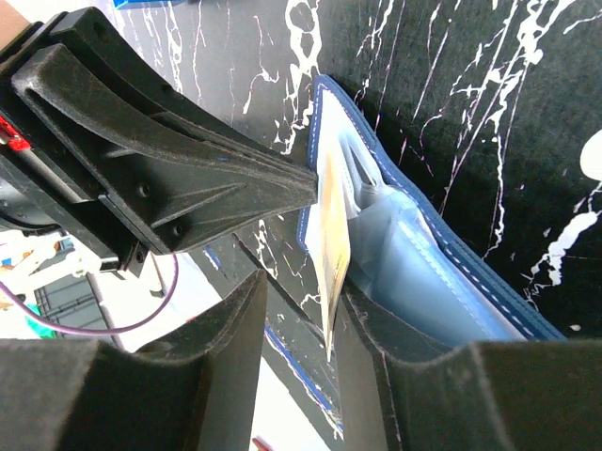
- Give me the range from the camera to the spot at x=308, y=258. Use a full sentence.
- The spot at x=308, y=258 sits 0.230 m from the camera.
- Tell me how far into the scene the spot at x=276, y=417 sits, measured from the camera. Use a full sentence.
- The spot at x=276, y=417 lies at roughly 0.441 m from the camera.
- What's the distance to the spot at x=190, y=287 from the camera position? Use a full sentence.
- The camera sees the spot at x=190, y=287 at a depth of 0.570 m.
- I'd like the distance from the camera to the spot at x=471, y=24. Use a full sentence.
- The spot at x=471, y=24 lies at roughly 0.103 m from the camera.
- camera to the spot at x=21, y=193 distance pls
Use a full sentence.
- The picture puts the spot at x=21, y=193 at a depth of 0.139 m.
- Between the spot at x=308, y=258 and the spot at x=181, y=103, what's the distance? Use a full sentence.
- Going straight from the spot at x=308, y=258 to the spot at x=181, y=103 covers 0.116 m.
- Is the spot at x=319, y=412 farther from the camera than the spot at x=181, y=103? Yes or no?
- yes
